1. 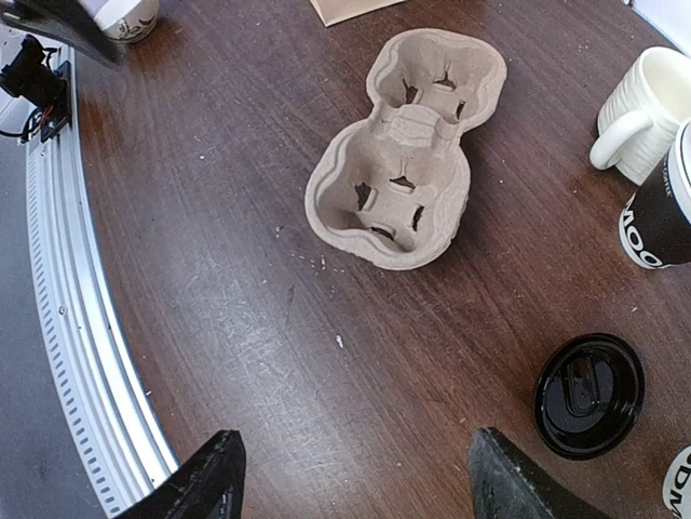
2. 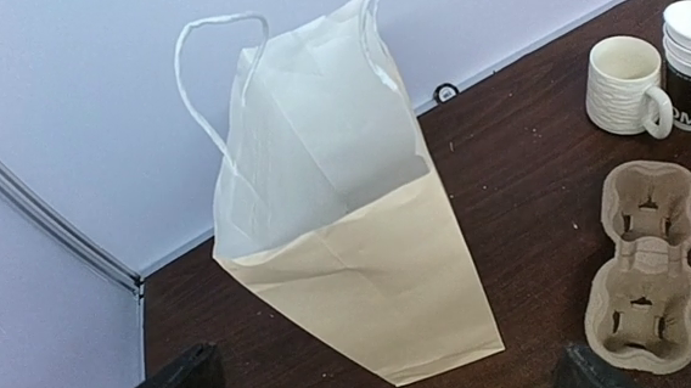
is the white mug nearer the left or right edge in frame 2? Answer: Right
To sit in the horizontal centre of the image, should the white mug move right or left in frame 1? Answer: Left
